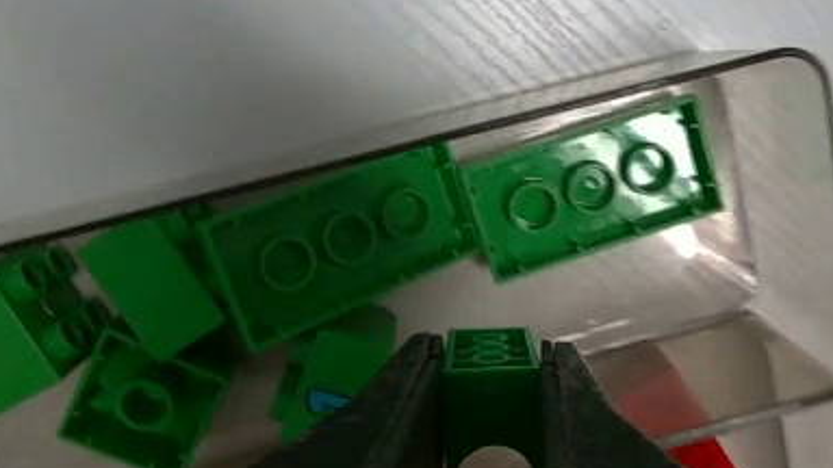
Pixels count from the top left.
Q1. If the photo were rotated 180 degrees, which side of the small green lego at (139, 408) would the green brick at (9, 321) be on, left or right?
Options: left | right
A1. right

Q2. To make more packing room between the gripper and the larger green lego at (304, 256), which direction should the larger green lego at (304, 256) be pushed, as seen from the camera, left or right?
Options: left | right
A2. left

Q3. From the camera's viewpoint, should the small green lego at (139, 408) be moved right or left to close the sideways gap to the larger green lego at (304, 256)?
Options: right | left
A3. right

Q4. In image coordinates where y increases downward, which object has the smaller y value: the green brick at (9, 321) or the small green lego at (139, 408)?
Options: the small green lego | the green brick
A4. the green brick

